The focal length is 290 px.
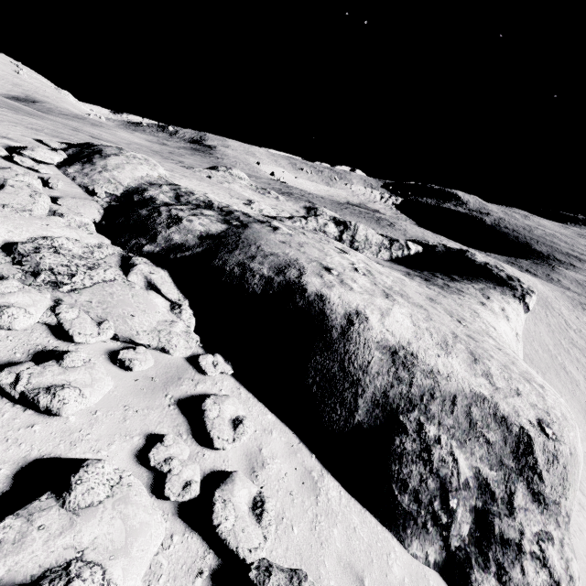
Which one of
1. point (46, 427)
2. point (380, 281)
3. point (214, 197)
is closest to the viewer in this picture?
point (46, 427)

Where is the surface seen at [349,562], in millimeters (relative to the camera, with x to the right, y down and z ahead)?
(824, 3947, 4289)

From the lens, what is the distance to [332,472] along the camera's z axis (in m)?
5.53

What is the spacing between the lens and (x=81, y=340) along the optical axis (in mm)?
4582

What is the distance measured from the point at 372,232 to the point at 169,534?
20.5m

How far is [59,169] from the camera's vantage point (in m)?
9.53

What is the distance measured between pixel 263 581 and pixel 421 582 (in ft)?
10.4

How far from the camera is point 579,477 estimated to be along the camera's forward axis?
6.39m

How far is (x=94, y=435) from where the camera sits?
3.75 metres

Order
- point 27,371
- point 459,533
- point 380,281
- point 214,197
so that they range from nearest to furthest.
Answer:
1. point 27,371
2. point 459,533
3. point 380,281
4. point 214,197

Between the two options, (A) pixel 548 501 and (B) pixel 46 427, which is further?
(A) pixel 548 501

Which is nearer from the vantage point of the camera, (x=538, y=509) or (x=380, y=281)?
(x=538, y=509)

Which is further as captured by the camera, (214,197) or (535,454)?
(214,197)

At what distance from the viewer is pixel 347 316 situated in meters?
6.46

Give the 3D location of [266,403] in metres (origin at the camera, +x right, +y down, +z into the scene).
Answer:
(-0.53, 2.25, 5.98)

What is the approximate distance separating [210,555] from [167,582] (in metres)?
0.52

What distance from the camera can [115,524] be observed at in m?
2.90

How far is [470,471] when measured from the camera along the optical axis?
18.9ft

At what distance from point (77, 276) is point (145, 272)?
135cm

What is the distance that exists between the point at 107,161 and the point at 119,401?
31.3ft

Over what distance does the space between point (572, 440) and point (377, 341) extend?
16.2ft

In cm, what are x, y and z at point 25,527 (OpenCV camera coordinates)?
(-237, 208, 259)

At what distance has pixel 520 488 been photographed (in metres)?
5.84
